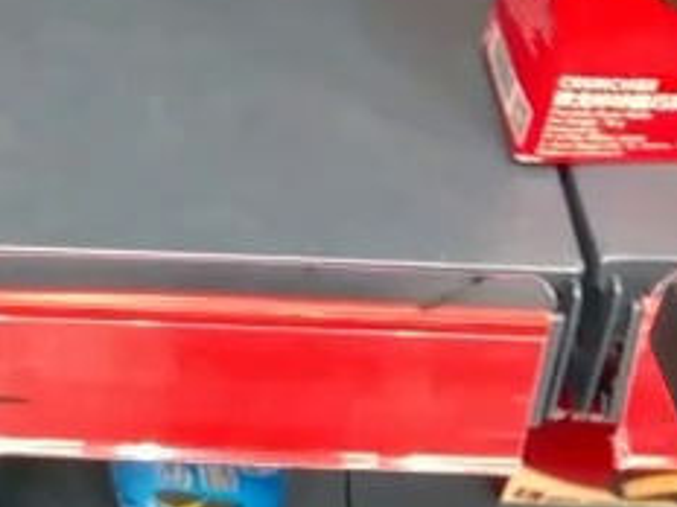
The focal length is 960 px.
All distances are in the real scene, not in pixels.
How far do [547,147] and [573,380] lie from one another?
0.055 meters

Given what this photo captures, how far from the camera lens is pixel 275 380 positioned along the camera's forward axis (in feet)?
0.697

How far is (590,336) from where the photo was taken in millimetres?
221

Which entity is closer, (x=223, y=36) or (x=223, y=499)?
(x=223, y=36)

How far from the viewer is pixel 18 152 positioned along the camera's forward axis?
0.223 metres

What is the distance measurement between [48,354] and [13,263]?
21 millimetres

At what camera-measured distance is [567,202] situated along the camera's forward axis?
0.768 feet

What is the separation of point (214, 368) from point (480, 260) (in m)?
0.063

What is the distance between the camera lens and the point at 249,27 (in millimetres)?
265

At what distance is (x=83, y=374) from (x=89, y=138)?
5.9 cm

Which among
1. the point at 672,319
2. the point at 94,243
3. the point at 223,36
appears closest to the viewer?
the point at 672,319

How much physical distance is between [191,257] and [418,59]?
3.62 inches

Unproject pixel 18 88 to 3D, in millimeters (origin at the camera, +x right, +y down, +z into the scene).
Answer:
(-81, -42, 239)

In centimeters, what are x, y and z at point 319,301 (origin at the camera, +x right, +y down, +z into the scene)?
(-0.5, 1.1, 20.9)

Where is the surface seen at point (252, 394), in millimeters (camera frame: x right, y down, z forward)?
(-20, 32, 214)

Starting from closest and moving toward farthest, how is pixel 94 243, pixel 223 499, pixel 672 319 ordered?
pixel 672 319 < pixel 94 243 < pixel 223 499

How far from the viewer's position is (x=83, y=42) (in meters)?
0.254

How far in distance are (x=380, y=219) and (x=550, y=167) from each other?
0.047 meters

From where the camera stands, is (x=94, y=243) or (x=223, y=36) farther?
(x=223, y=36)

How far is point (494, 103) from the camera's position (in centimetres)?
25.3

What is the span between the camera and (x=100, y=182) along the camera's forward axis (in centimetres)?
21.9

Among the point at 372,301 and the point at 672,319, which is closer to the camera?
the point at 672,319

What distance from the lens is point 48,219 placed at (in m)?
0.210
